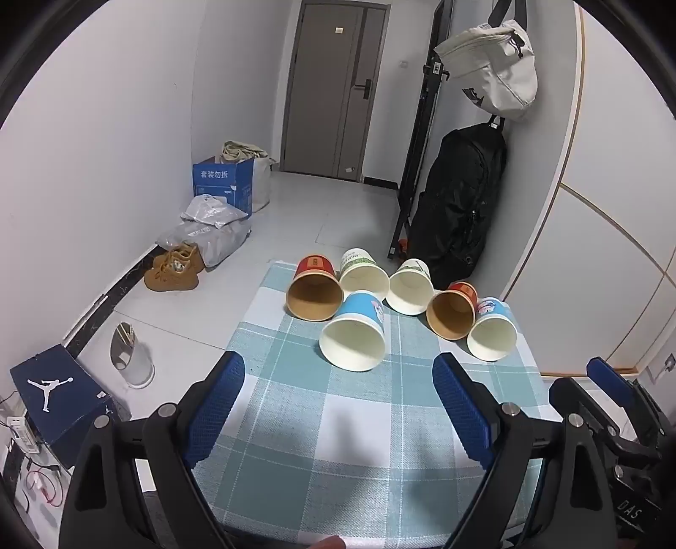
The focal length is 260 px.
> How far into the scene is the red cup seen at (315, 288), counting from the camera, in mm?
I'd say 369 millimetres.
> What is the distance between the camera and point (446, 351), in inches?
Maybe 13.0 inches.
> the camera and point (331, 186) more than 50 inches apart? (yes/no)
Yes
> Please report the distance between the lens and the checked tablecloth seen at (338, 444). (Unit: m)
Depth: 0.214 metres.
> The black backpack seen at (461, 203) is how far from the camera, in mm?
About 538 millimetres from the camera.
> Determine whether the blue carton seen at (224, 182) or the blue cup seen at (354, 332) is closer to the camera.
The closer one is the blue cup.
